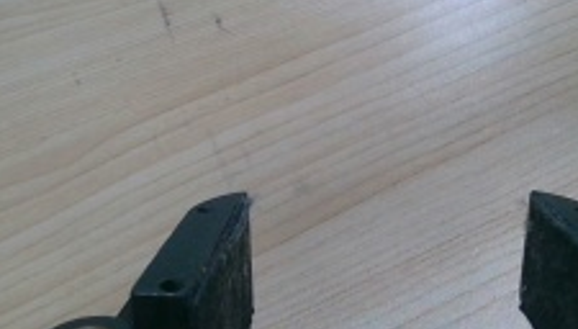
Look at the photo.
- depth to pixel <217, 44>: 23.9 cm
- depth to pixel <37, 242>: 18.9 cm
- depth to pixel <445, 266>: 15.6 cm
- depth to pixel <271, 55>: 22.9 cm
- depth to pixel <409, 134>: 19.0 cm
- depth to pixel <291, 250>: 16.9 cm
